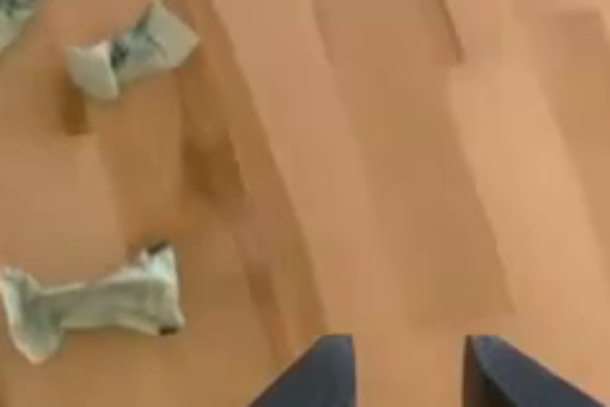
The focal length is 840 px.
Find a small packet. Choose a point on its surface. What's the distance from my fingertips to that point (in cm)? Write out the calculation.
Where the fingertips would meet: pixel (430, 382), depth ≈ 10.9 cm
Small packet: pixel (127, 302), depth ≈ 25.5 cm
Ahead = object depth − fingertip depth = 25.5 − 10.9 = 14.6 cm
Right of the fingertips ≈ -7.8 cm
Down from the fingertips ≈ 0.1 cm
Total distance = √(ahead² + right² + down²) = √(14.6² + (-7.8)² + 0.1²) = 16.6 cm
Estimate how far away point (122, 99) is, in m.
0.272
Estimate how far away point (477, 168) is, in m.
0.317
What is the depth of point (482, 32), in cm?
33.1
